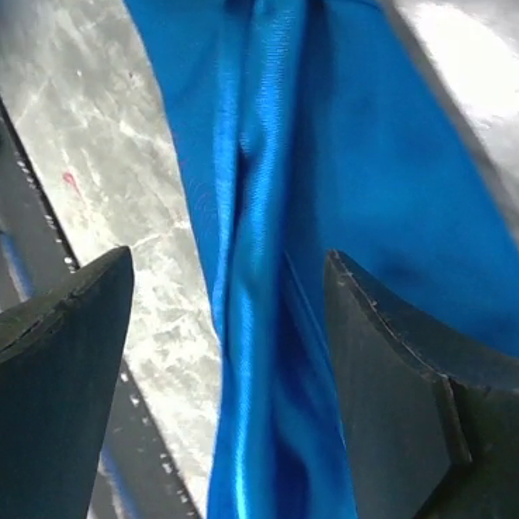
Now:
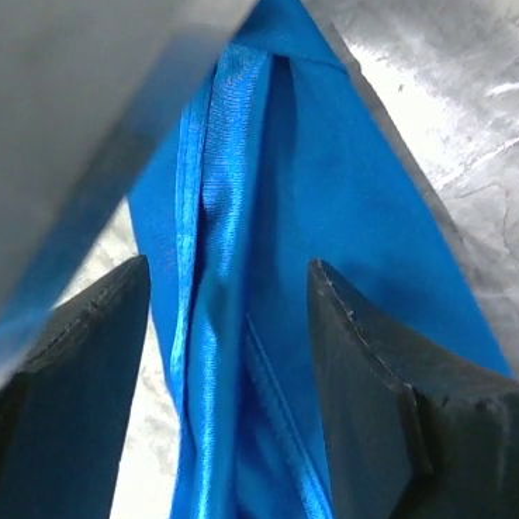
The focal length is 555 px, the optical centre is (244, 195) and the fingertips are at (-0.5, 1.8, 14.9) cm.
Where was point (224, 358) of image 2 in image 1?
[262, 301]
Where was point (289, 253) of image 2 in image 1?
[326, 200]
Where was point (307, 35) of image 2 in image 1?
out of view
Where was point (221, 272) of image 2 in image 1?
[258, 218]
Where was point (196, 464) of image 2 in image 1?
[239, 400]
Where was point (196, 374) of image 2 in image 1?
[235, 315]
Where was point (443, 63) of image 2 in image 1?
out of view
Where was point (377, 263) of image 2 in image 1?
[413, 214]
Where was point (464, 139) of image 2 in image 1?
[504, 73]
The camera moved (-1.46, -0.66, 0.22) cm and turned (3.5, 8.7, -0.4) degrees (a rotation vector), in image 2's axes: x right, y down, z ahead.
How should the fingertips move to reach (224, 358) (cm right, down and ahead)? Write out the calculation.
Match in image 1: (262, 301)
Lens distortion: small
Corrected for the turn = (262, 301) rotated by (-3.5, -8.7, 0.4) degrees = (176, 337)
Shift in x = 176 − 224 = -48 px
Pixels from centre = 176 − 244 = -68 px
Depth = (focal length × move right − pixels from centre × move ahead) / shift = (555 × (-1.46) − (-68) × 0.22) / (-48) = (-810.3 − (-14.96)) / (-48) = -795.34 / (-48) = 16.6 cm
Right of the camera = (x − centre x) × depth / focal length = (224 − 244) × 16.6 / 555 = -0.6 cm
Down from the camera = (y − centre y) × depth / focal length = (358 − 195) × 16.6 / 555 = 4.9 cm
From the fingertips = (right, down, depth) − fingertips = (-0.6, 4.9, 16.6) − (-0.5, 1.8, 14.9) = (-0.1, 3.1, 1.7) cm
Between the fingers? no
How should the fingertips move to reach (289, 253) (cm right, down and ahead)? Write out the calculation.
Match in image 1: (326, 200)
Lens distortion: small
Corrected for the turn = (326, 200) rotated by (-3.5, -8.7, 0.4) degrees = (241, 234)
Shift in x = 241 − 289 = -48 px
Pixels from centre = 241 − 244 = -3 px
Depth = (focal length × move right − pixels from centre × move ahead) / shift = (555 × (-1.46) − (-3) × 0.22) / (-48) = (-810.3 − (-0.66)) / (-48) = -809.64 / (-48) = 16.9 cm
Right of the camera = (x − centre x) × depth / focal length = (289 − 244) × 16.9 / 555 = 1.4 cm
Down from the camera = (y − centre y) × depth / focal length = (253 − 195) × 16.9 / 555 = 1.8 cm
From the fingertips = (right, down, depth) − fingertips = (1.4, 1.8, 16.9) − (-0.5, 1.8, 14.9) = (1.9, 0.0, 2.0) cm
Between the fingers? maybe
